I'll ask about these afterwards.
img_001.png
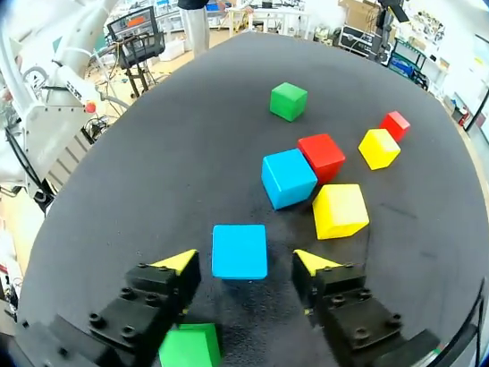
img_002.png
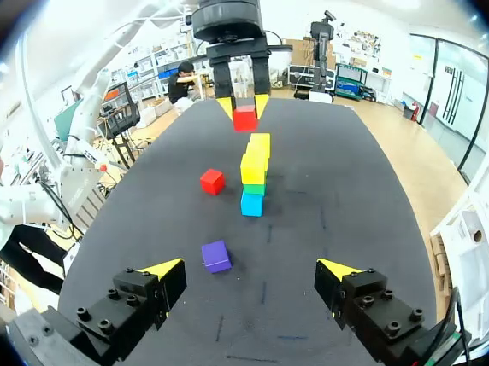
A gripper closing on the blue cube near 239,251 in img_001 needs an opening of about 0.030 m.
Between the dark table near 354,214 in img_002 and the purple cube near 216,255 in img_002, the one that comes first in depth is the purple cube.
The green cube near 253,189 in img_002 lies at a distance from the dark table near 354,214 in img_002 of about 0.171 m.
